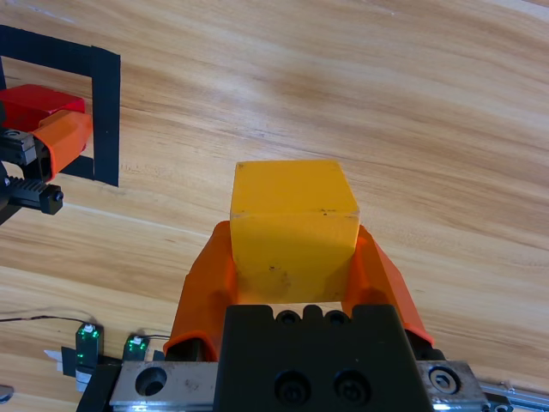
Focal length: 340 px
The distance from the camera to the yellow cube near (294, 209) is 111 mm.
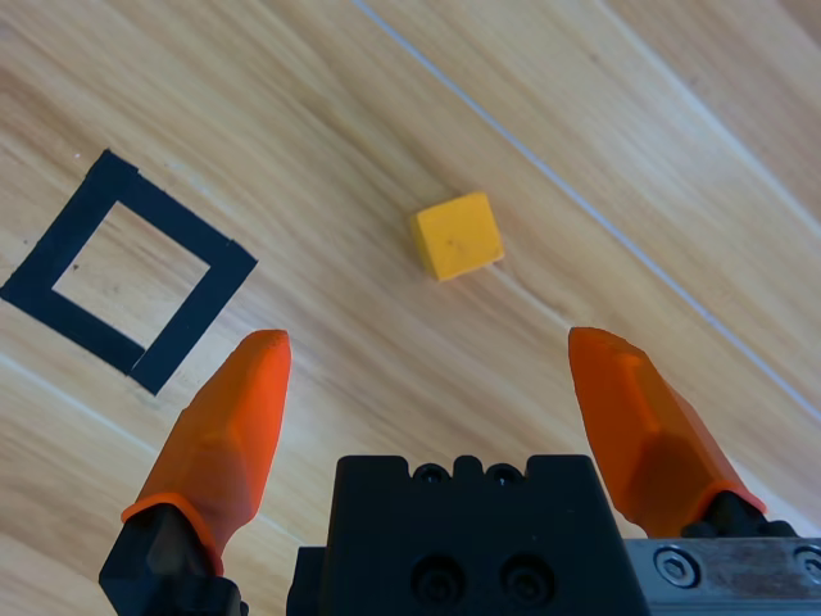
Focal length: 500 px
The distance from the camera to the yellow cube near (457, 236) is 275 mm.
